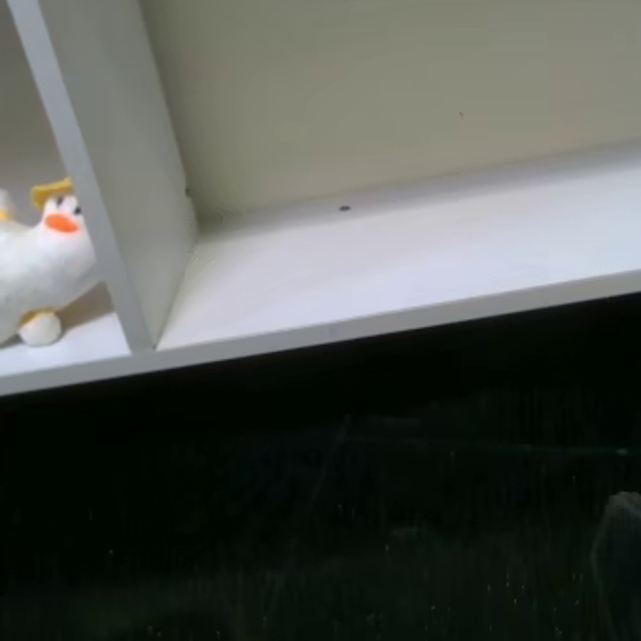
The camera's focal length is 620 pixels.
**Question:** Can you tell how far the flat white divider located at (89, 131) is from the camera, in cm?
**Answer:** 28.2 cm from the camera.

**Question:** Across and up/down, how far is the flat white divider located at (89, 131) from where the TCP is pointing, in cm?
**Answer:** 10.2 cm left and 1.1 cm up to line up with the flat white divider located at (89, 131).

